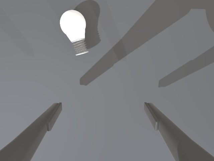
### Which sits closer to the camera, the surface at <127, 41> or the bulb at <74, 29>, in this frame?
bulb at <74, 29>

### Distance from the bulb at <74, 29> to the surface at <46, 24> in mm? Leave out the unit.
41

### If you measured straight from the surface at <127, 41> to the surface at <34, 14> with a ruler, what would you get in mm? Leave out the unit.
100

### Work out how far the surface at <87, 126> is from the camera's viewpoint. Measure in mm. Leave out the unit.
188

